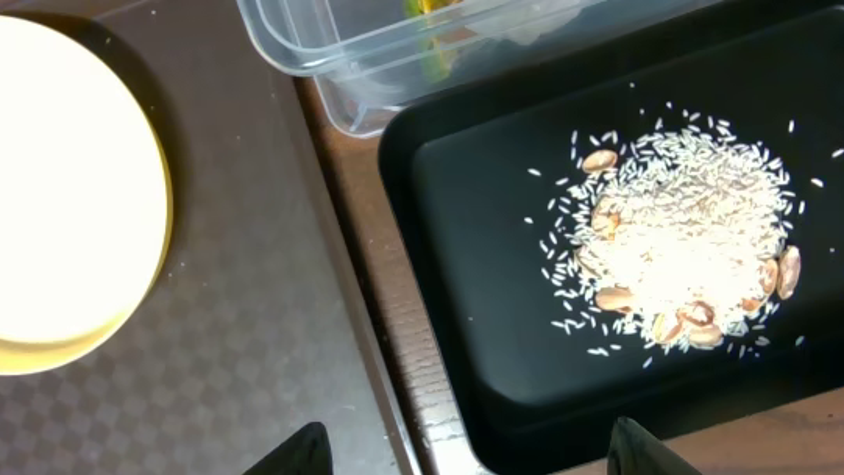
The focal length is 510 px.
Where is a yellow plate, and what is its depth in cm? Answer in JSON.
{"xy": [67, 178], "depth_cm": 27.8}
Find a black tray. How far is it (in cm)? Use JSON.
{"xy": [757, 64], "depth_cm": 26.3}
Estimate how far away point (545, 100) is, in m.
0.267
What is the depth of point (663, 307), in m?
0.273
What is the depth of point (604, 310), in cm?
27.5
